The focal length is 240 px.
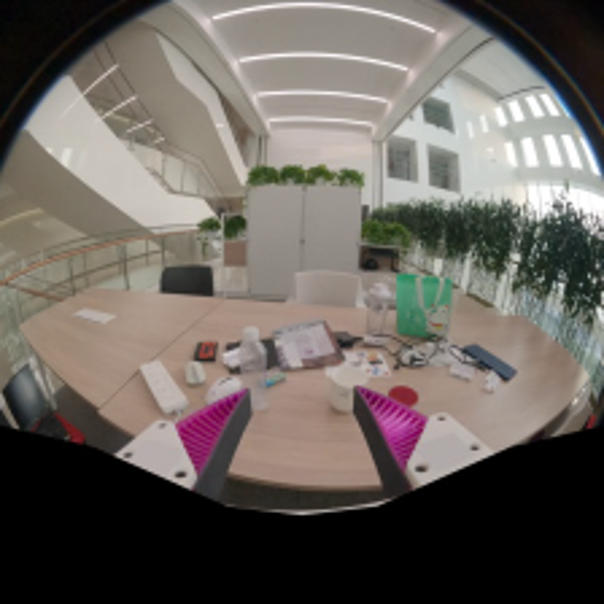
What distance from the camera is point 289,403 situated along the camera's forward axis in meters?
0.568

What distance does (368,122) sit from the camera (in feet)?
17.187

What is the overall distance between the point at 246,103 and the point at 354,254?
16.107ft

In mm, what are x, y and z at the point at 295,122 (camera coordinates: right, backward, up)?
(-257, -5783, 5556)

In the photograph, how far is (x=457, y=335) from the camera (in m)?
0.928

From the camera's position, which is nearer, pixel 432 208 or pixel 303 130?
pixel 432 208

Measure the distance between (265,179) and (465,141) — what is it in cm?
509.0

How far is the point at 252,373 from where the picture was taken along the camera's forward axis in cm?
50.9

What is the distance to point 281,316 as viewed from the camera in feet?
3.562

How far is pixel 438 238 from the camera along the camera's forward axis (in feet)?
11.066

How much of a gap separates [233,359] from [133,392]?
0.337 meters

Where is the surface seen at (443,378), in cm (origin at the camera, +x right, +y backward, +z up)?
(46.0, -64.2, -25.7)

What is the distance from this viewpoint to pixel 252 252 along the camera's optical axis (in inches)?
126.86

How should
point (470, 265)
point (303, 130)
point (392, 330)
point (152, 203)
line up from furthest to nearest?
point (303, 130), point (152, 203), point (470, 265), point (392, 330)

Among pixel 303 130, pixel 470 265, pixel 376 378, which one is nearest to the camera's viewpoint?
pixel 376 378

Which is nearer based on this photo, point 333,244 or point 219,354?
point 219,354

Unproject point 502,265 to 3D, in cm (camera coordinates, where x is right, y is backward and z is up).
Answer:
(248.6, -209.1, 43.7)

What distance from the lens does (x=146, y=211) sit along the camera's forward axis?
125.64 inches

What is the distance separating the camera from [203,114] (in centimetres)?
334.9

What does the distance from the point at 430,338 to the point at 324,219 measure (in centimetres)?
246.9

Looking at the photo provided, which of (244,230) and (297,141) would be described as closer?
(244,230)

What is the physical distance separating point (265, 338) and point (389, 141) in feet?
23.061

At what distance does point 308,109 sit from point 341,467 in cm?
722.5
